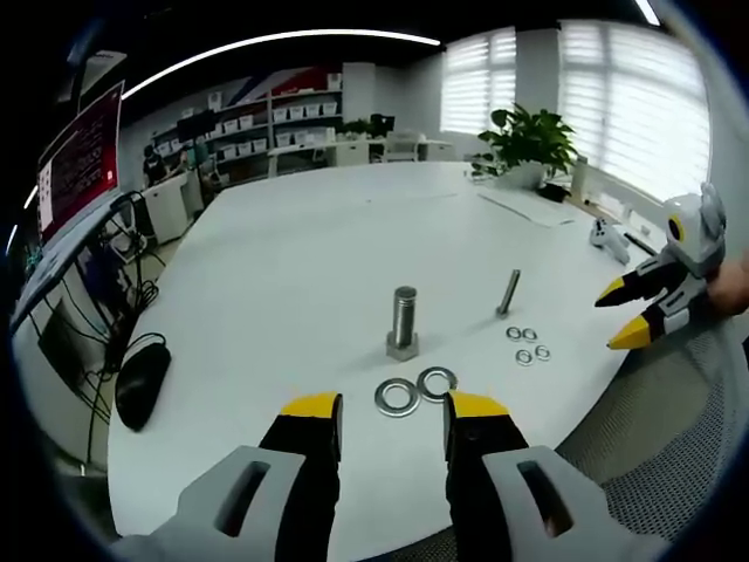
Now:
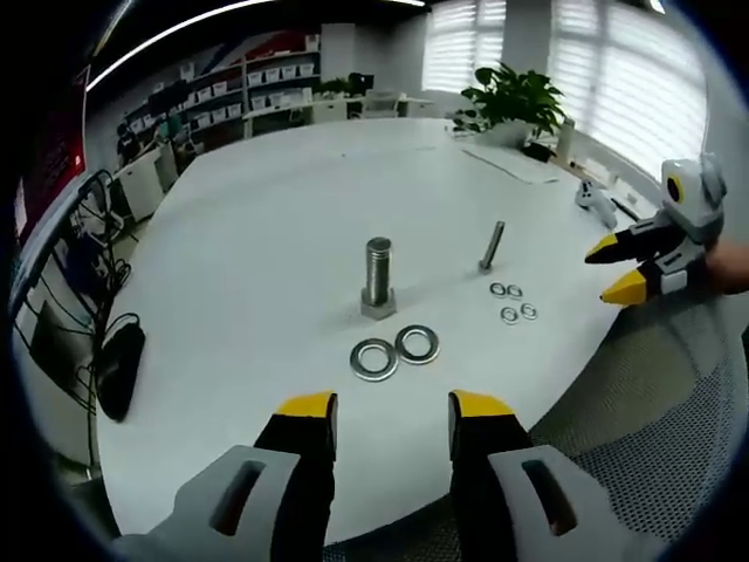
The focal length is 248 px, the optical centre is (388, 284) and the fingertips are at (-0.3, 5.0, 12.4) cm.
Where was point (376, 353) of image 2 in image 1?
[399, 391]
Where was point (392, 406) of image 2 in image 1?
[412, 440]
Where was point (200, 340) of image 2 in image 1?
[226, 367]
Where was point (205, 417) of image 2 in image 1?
[226, 437]
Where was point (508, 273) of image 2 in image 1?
[524, 317]
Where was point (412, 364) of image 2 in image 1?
[432, 402]
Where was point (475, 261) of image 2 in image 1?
[493, 307]
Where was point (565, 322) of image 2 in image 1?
[576, 362]
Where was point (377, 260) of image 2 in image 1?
[403, 307]
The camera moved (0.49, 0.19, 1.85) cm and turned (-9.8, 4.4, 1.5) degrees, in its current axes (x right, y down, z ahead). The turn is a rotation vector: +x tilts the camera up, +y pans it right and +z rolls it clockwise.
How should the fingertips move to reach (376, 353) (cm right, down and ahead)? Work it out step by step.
Same point in image 1: (399, 391)
Lens distortion: small
Without the rotation = (399, 391) rotated by (9.8, -4.4, -1.5) degrees = (382, 344)
Disparity in y = 344 - 353 = -9 px, too small to triangulate
Depth ≈ 18.8 cm
Right of the camera ≈ -1.0 cm
Down from the camera ≈ 5.4 cm
From the fingertips = (right, down, depth) - fingertips = (-1.0, 5.4, 18.8) - (-0.3, 5.0, 12.4) = (-0.7, 0.4, 6.4) cm
Between the fingers? no
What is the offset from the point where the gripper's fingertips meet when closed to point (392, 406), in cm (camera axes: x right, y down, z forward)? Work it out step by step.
Same point in image 1: (412, 440)
Lens distortion: too large to triangulate
Depth ≈ 15.8 cm
Right of the camera ≈ 0.3 cm
Down from the camera ≈ 8.5 cm
From the fingertips = (right, down, depth) - fingertips = (0.3, 8.5, 15.8) - (-0.3, 5.0, 12.4) = (0.6, 3.5, 3.4) cm
Between the fingers? no
